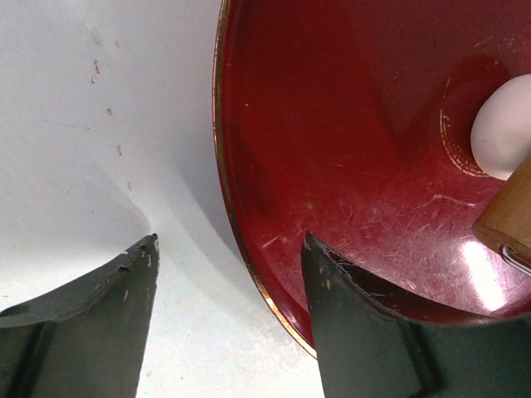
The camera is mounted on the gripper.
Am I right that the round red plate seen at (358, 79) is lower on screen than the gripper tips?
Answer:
No.
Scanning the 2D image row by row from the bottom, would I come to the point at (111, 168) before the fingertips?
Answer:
No.
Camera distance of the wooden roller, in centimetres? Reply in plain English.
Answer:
The wooden roller sits about 13.4cm away.
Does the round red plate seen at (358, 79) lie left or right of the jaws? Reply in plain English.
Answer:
It's right for the round red plate.
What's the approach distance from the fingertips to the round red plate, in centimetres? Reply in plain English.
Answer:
Around 5.9cm forward.
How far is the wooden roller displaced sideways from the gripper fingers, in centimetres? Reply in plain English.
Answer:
11.4cm to the right or so.
